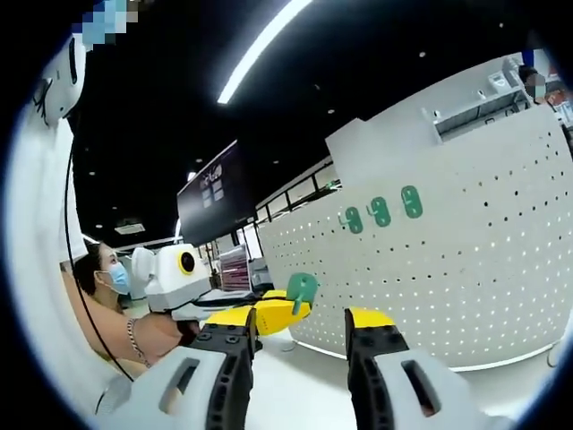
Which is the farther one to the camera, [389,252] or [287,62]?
[287,62]

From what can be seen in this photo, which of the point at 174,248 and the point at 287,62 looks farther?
the point at 287,62

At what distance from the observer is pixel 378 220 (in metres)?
0.270

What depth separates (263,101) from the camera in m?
2.161

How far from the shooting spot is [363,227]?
0.293 m

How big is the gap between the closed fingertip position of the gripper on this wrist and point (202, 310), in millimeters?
107

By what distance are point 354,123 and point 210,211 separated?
280.3 cm

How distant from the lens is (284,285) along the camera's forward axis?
488mm

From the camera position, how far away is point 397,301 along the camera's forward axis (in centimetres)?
25.7

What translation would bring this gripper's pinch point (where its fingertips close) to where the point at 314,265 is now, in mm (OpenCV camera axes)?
(25, 39, 261)

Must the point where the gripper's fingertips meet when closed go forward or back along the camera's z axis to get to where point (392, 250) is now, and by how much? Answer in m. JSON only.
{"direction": "forward", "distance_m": 0.132}

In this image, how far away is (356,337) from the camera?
0.072m

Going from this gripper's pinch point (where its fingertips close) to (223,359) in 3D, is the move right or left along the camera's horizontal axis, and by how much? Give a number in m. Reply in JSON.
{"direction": "left", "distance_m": 0.039}

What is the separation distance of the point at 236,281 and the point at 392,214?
2.603 ft

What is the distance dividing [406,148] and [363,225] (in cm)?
259.6

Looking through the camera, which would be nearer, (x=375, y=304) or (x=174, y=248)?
(x=174, y=248)

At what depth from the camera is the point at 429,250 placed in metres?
0.213

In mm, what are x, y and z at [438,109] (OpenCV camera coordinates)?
(1919, -1508, 1707)

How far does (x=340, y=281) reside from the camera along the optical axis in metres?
0.343

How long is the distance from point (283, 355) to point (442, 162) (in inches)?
22.70

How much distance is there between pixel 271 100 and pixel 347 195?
8.162ft

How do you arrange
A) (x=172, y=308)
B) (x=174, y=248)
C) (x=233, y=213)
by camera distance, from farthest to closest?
(x=233, y=213)
(x=174, y=248)
(x=172, y=308)

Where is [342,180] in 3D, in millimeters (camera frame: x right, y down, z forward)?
(739, -653, 2997)

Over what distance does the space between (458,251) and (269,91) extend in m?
2.559

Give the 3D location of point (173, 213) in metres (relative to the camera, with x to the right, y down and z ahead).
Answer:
(-3.285, -0.180, 4.251)

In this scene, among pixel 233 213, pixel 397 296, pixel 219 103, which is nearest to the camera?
pixel 397 296

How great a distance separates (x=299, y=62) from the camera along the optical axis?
5.377 feet
